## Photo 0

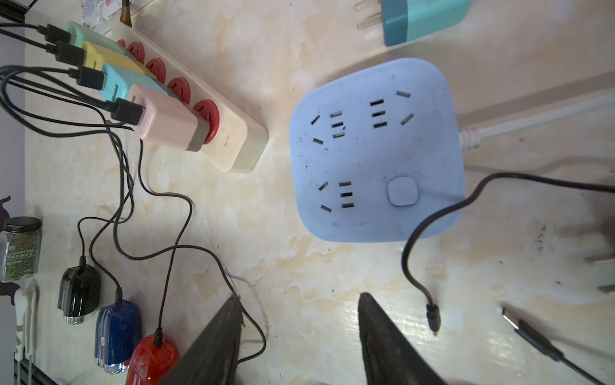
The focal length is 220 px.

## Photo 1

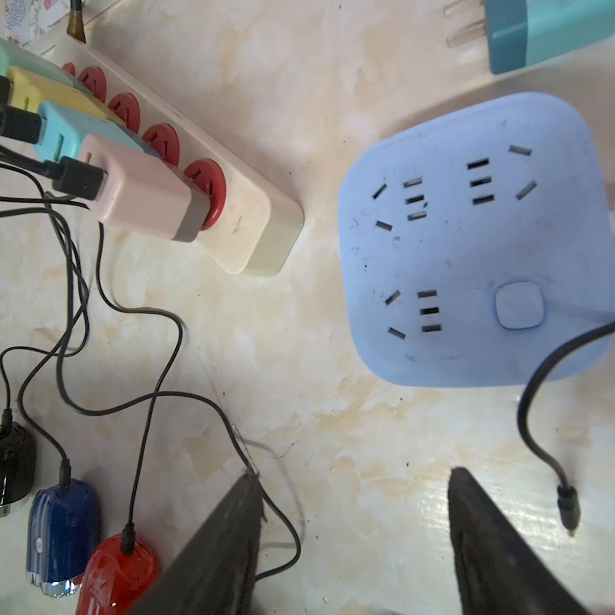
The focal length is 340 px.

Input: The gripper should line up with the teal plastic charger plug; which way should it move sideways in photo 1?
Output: right
